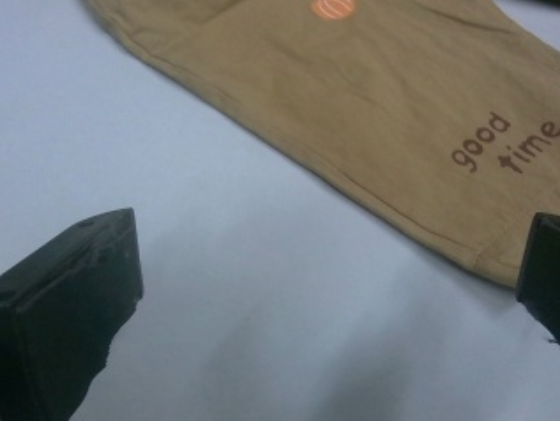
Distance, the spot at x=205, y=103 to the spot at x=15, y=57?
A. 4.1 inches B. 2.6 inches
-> A. 4.1 inches
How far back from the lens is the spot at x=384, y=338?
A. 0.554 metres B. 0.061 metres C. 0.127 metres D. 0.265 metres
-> C. 0.127 metres
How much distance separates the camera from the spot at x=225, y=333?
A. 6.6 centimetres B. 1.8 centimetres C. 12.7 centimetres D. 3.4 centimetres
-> C. 12.7 centimetres
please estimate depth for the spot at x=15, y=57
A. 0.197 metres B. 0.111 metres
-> A. 0.197 metres
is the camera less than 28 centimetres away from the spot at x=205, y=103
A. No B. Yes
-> B. Yes
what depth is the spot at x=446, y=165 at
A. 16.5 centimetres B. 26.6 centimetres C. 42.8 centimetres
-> A. 16.5 centimetres
